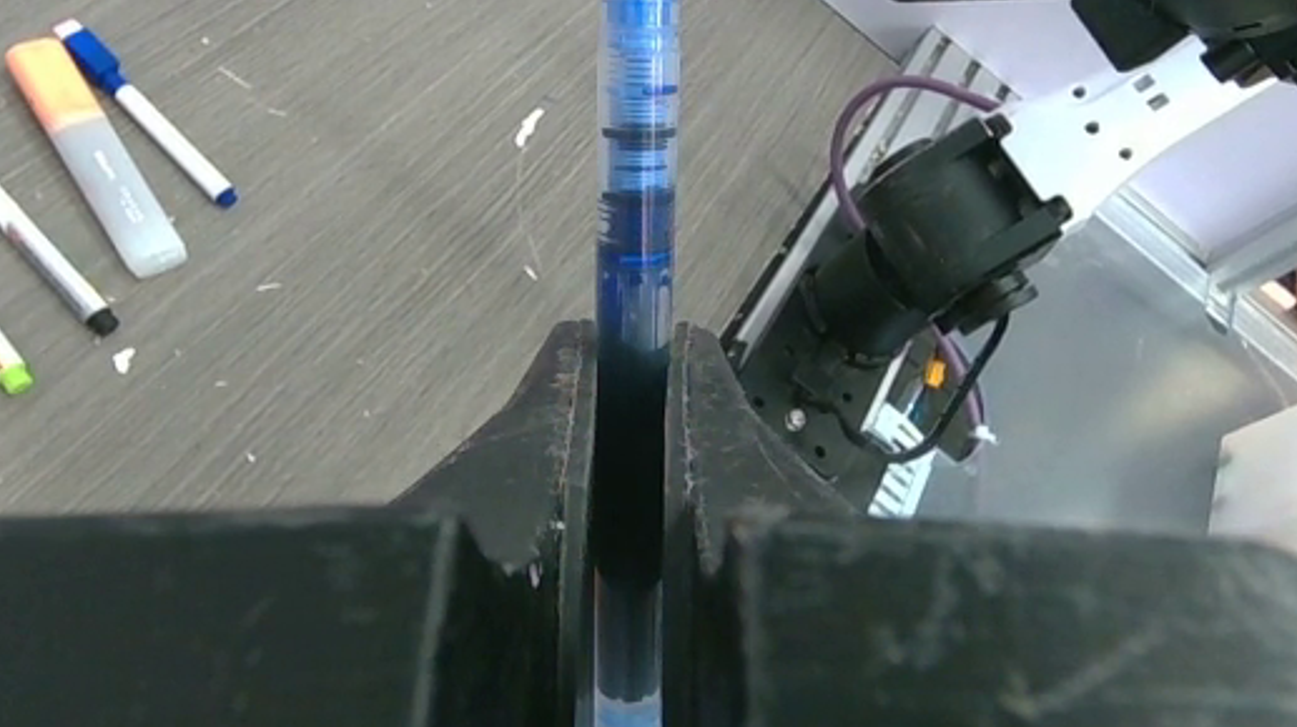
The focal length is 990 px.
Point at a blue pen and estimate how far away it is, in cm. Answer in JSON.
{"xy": [99, 63], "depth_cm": 43.0}
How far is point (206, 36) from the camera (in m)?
0.476
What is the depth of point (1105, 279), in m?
0.690
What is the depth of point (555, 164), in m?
0.531
